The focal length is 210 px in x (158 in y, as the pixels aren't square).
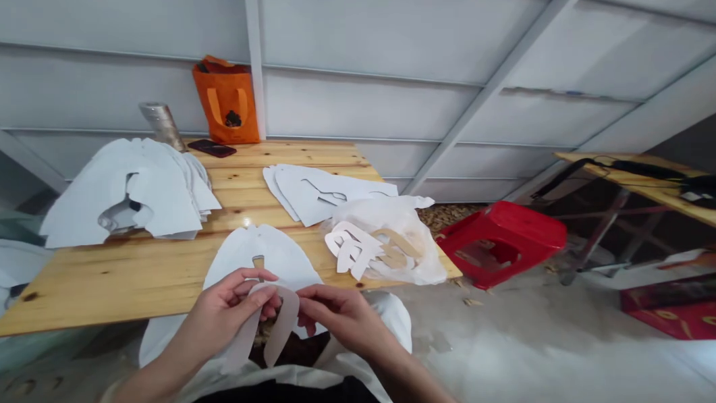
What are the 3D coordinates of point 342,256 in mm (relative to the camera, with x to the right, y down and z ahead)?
(-33, 147, 425)

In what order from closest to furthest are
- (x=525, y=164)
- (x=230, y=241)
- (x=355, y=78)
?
(x=230, y=241) → (x=355, y=78) → (x=525, y=164)

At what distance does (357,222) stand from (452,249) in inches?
38.19

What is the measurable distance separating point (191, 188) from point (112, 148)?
20.8cm

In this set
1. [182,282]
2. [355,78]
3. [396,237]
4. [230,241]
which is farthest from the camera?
[355,78]

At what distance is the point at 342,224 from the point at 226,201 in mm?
311

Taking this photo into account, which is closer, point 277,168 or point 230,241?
point 230,241

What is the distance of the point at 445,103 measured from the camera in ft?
3.47

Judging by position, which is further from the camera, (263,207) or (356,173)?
(356,173)

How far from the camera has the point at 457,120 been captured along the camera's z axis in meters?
1.12

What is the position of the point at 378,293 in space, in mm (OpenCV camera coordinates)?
(56, 357, 633)

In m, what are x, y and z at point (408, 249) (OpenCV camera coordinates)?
(0.102, 0.140, 0.485)

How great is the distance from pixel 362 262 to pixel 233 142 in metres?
0.71

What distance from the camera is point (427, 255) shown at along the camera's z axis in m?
0.47

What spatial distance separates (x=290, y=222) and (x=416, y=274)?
11.61 inches

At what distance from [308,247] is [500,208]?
3.687ft

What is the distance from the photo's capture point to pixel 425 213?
5.606 feet

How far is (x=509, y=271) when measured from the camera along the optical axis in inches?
50.56

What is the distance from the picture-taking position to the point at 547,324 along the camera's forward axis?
128.9cm

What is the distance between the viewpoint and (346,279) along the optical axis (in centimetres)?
41.0

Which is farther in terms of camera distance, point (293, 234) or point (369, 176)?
point (369, 176)

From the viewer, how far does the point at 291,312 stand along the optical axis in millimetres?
229

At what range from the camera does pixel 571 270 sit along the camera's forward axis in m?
1.60
